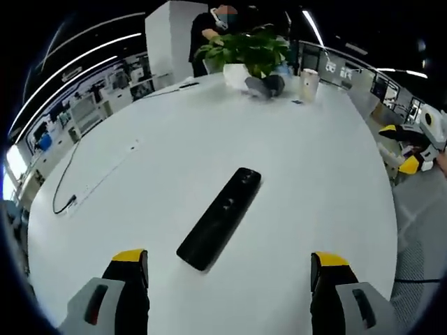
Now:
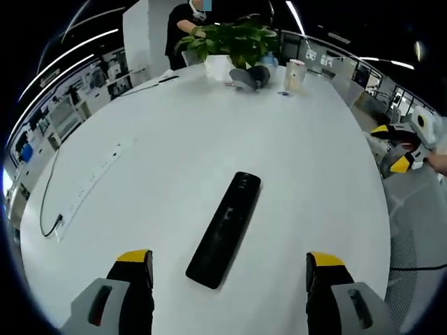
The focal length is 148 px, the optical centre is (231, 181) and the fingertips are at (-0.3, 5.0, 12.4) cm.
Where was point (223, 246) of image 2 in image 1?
[215, 231]
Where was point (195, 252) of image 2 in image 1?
[187, 235]
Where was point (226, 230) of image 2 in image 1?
[221, 217]
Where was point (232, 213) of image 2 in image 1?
[231, 204]
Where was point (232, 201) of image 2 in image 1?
[233, 193]
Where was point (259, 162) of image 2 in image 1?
[264, 162]
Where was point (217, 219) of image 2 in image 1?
[214, 208]
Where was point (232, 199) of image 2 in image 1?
[232, 192]
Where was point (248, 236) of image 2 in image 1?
[243, 225]
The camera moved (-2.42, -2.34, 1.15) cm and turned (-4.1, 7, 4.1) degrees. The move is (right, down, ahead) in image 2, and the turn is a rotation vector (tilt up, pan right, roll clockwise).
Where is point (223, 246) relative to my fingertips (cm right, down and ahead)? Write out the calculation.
In image 1: (215, 231)
Lens distortion: too large to triangulate
Depth ≈ 15.1 cm
Right of the camera ≈ -0.9 cm
Down from the camera ≈ 7.1 cm
Offset = (right, down, depth) - fingertips = (-0.9, 7.1, 15.1) - (-0.3, 5.0, 12.4) = (-0.6, 2.1, 2.7) cm
Would closing now pinch that exact spot? no
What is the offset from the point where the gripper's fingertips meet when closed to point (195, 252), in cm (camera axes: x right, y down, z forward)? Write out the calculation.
In image 1: (187, 235)
Lens distortion: too large to triangulate
Depth ≈ 14.6 cm
Right of the camera ≈ -4.0 cm
Down from the camera ≈ 7.9 cm
Offset = (right, down, depth) - fingertips = (-4.0, 7.9, 14.6) - (-0.3, 5.0, 12.4) = (-3.7, 2.9, 2.2) cm
Would closing now pinch that exact spot? no
